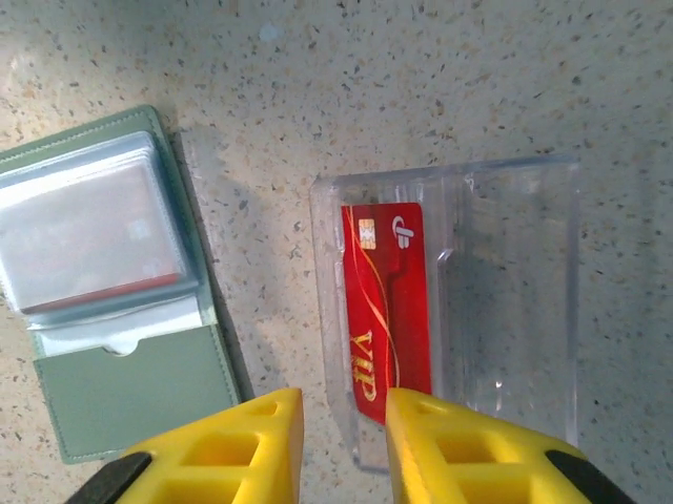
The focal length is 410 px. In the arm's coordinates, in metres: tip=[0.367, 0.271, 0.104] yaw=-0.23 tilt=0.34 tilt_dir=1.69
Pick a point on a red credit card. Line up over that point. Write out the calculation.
Red credit card: pixel (384, 257)
Spot straight below the gripper: (361, 333)
Error right in the image ≈ 0.008 m
Error up in the image ≈ 0.028 m
Image right, in the arm's axes = (cos(yaw), sin(yaw)) = (cos(-0.23), sin(-0.23)) = (0.974, -0.228)
Image up, in the arm's axes = (-sin(yaw), cos(yaw)) = (0.228, 0.974)
Move = error right * image right + error up * image up = 0.008 * (0.974, -0.228) + 0.028 * (0.228, 0.974) = (0.014, 0.025) m
Goal = tip + move = (0.367, 0.271) + (0.014, 0.025) = (0.381, 0.296) m
Distance to move = sqrt(0.014^2 + 0.025^2) = 0.029 m
Lined up to begin with (within 0.02 m)? 0.029 >= 0.02, so no
